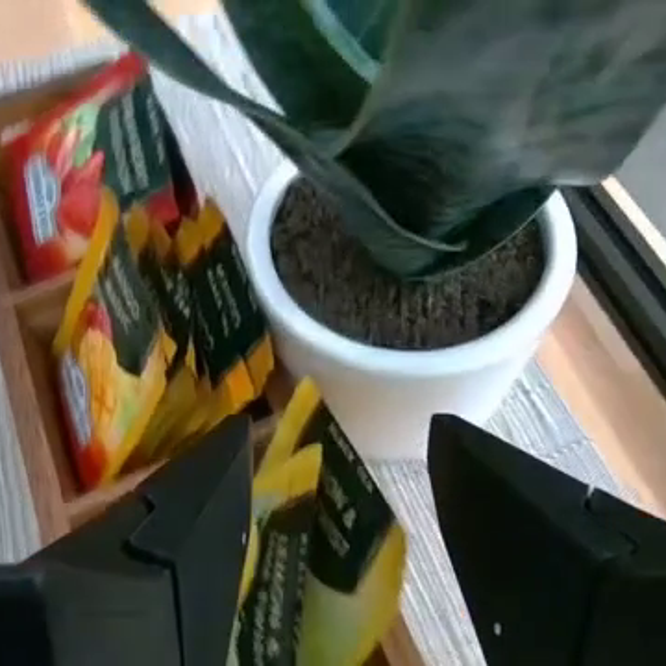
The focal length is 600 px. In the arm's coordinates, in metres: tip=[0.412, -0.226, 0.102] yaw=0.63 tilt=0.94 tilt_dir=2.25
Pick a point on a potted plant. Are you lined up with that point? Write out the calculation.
Potted plant: pixel (424, 191)
Going straight down, the gripper lands at: (350, 479)
Gap right in the image ≈ 0.016 m
Gap up in the image ≈ 0.040 m
Image right, in the arm's axes = (cos(yaw), sin(yaw)) = (cos(0.63), sin(0.63)) = (0.808, 0.589)
Image up, in the arm's axes = (-sin(yaw), cos(yaw)) = (-0.589, 0.808)
Move = gap right × image right + gap up × image up = 0.016 × (0.808, 0.589) + 0.040 × (-0.589, 0.808) = (-0.011, 0.042) m
New position = tip + move = (0.412, -0.226) + (-0.011, 0.042) = (0.401, -0.184) m
Length of the move = √((-0.011)² + 0.042²) = 0.043 m
Lined up (within 0.02 m)? 0.043 ≥ 0.02, so no
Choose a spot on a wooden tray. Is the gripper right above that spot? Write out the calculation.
Wooden tray: pixel (26, 306)
Going straight down, the gripper lands at: (350, 479)
Gap right in the image ≈ -0.104 m
Gap up in the image ≈ 0.073 m
Image right, in the arm's axes = (cos(yaw), sin(yaw)) = (cos(0.63), sin(0.63)) = (0.808, 0.589)
Image up, in the arm's axes = (-sin(yaw), cos(yaw)) = (-0.589, 0.808)
Move = gap right × image right + gap up × image up = -0.104 × (0.808, 0.589) + 0.073 × (-0.589, 0.808) = (-0.127, -0.002) m
New position = tip + move = (0.412, -0.226) + (-0.127, -0.002) = (0.285, -0.228) m
Length of the move = √((-0.127)² + (-0.002)²) = 0.127 m
Lined up (within 0.02 m)? 0.127 ≥ 0.02, so no
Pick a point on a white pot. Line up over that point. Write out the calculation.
White pot: pixel (387, 387)
Going straight down, the gripper lands at: (350, 479)
Gap right in the image ≈ 0.011 m
Gap up in the image ≈ 0.030 m
Image right, in the arm's axes = (cos(yaw), sin(yaw)) = (cos(0.63), sin(0.63)) = (0.808, 0.589)
Image up, in the arm's axes = (-sin(yaw), cos(yaw)) = (-0.589, 0.808)
Move = gap right × image right + gap up × image up = 0.011 × (0.808, 0.589) + 0.030 × (-0.589, 0.808) = (-0.009, 0.031) m
New position = tip + move = (0.412, -0.226) + (-0.009, 0.031) = (0.403, -0.195) m
Length of the move = √((-0.009)² + 0.031²) = 0.032 m
Lined up before moving (within 0.02 m)? 0.032 ≥ 0.02, so no
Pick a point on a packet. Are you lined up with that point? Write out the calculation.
Packet: pixel (91, 147)
Going straight down, the gripper lands at: (350, 479)
Gap right in the image ≈ -0.085 m
Gap up in the image ≈ 0.126 m
Image right, in the arm's axes = (cos(yaw), sin(yaw)) = (cos(0.63), sin(0.63)) = (0.808, 0.589)
Image up, in the arm's axes = (-sin(yaw), cos(yaw)) = (-0.589, 0.808)
Move = gap right × image right + gap up × image up = -0.085 × (0.808, 0.589) + 0.126 × (-0.589, 0.808) = (-0.143, 0.052) m
New position = tip + move = (0.412, -0.226) + (-0.143, 0.052) = (0.269, -0.174) m
Length of the move = √((-0.143)² + 0.052²) = 0.152 m
Lined up (within 0.02 m)? 0.152 ≥ 0.02, so no
